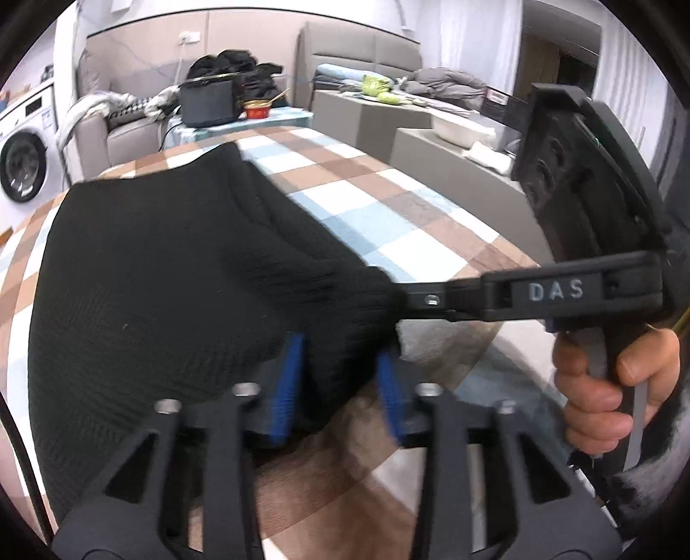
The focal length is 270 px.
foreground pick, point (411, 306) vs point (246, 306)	Point (411, 306)
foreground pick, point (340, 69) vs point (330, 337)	Point (330, 337)
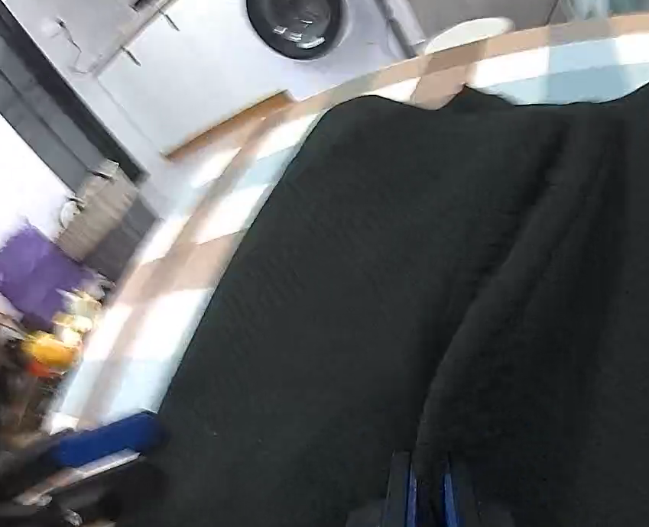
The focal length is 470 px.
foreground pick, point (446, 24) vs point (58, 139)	Point (446, 24)
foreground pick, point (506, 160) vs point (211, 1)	Point (506, 160)
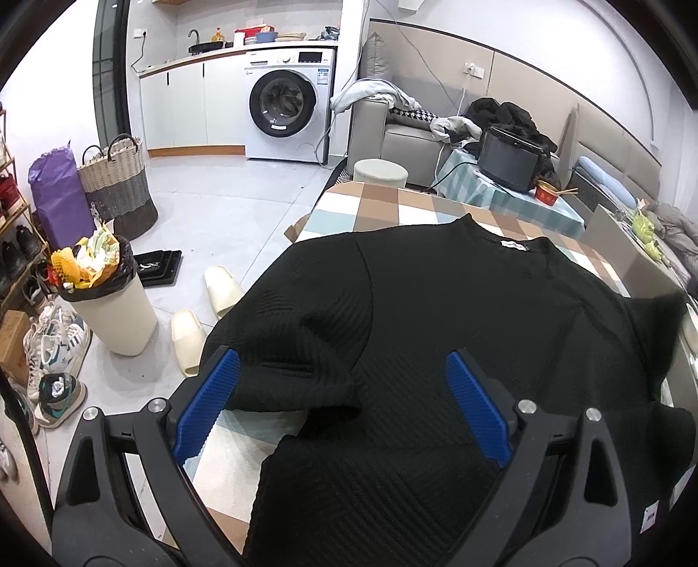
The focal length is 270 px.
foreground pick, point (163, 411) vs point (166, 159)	Point (163, 411)
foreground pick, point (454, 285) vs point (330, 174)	Point (454, 285)
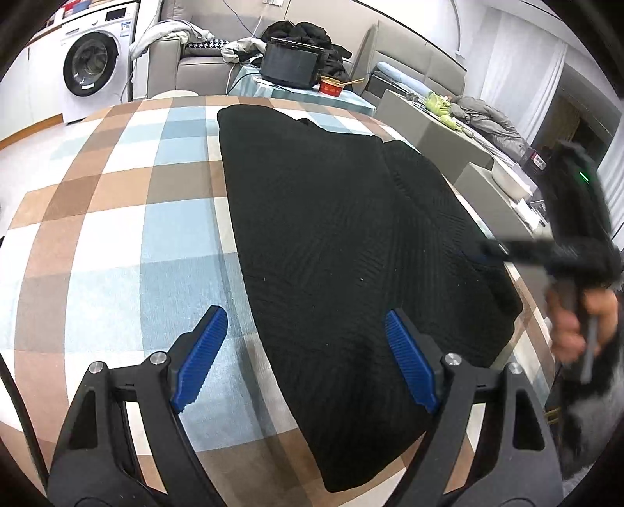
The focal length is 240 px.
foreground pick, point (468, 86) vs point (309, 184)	Point (309, 184)
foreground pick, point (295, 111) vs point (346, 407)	Point (346, 407)
